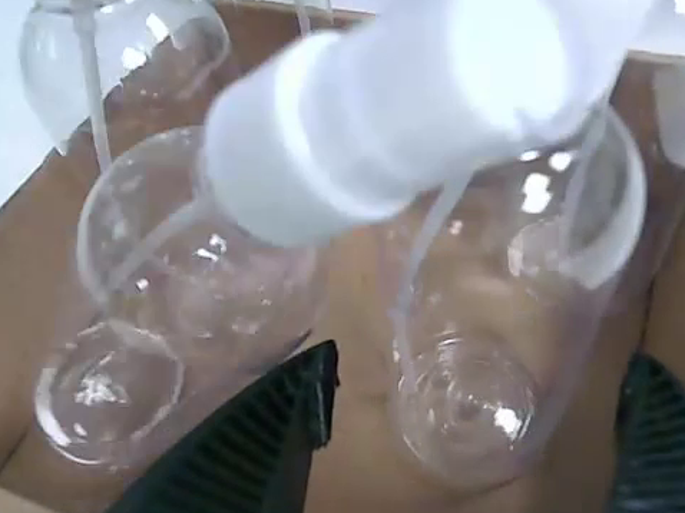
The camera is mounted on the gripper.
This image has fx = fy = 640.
Who is nearer to the camera, the leaning bottle at 490,343 or the surface at 9,158? -> the leaning bottle at 490,343
Between the leaning bottle at 490,343 and the surface at 9,158, how far is it? -> around 6.9 inches
Which has the larger depth value, the surface at 661,430 or the surface at 555,353? -> the surface at 555,353
Find the depth of the surface at 37,422. -> around 7.2 inches
Camera distance of the surface at 364,261? -> around 7.9 inches
